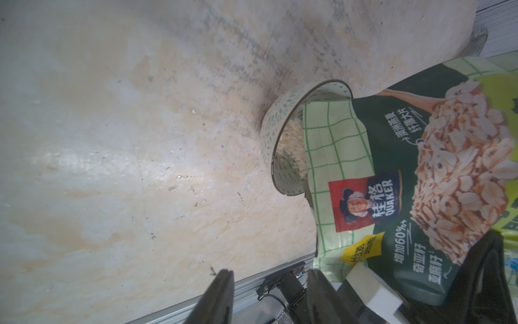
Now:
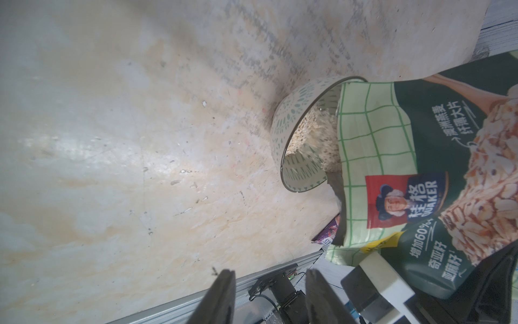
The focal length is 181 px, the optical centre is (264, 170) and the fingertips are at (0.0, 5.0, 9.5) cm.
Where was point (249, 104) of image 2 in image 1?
[237, 108]
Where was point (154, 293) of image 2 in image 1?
[162, 295]
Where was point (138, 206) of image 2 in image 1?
[139, 212]
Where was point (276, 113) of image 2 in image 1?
[264, 117]
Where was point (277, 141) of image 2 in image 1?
[266, 146]
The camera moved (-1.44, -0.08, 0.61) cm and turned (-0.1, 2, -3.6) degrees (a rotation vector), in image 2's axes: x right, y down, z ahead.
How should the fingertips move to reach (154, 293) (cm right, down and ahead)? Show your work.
Match in image 1: (162, 295)
Lens distortion: small
Corrected for the turn = (162, 295) rotated by (0.1, -2, 3.6) degrees = (146, 290)
Parallax in x = 146 - 154 = -8 px, too small to triangulate
Depth ≈ 26.2 cm
Right of the camera ≈ -16.0 cm
Down from the camera ≈ 16.6 cm
Offset = (right, down, depth) - fingertips = (-16.0, 16.6, 26.2) - (0.0, 5.0, 9.5) = (-16.0, 11.6, 16.7) cm
Would the fingertips close on that exact spot? no
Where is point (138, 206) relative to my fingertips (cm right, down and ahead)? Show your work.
Match in image 1: (139, 212)
Lens distortion: small
Corrected for the turn = (139, 212) rotated by (0.1, -2, 3.6) degrees = (127, 204)
Parallax in x = 127 - 138 = -11 px
Pixels from centre = 127 - 264 = -137 px
Depth = (focal length · move right - pixels from centre · move ahead) / parallax = (181 · (-1.44) - (-137) · 0.61) / (-11) = (-260.64 - (-83.57)) / (-11) = -177.07 / (-11) = 16.1 cm
Right of the camera ≈ -11.2 cm
Down from the camera ≈ 3.0 cm
Offset = (right, down, depth) - fingertips = (-11.2, 3.0, 16.1) - (0.0, 5.0, 9.5) = (-11.2, -2.0, 6.6) cm
Would the fingertips close on that exact spot? no
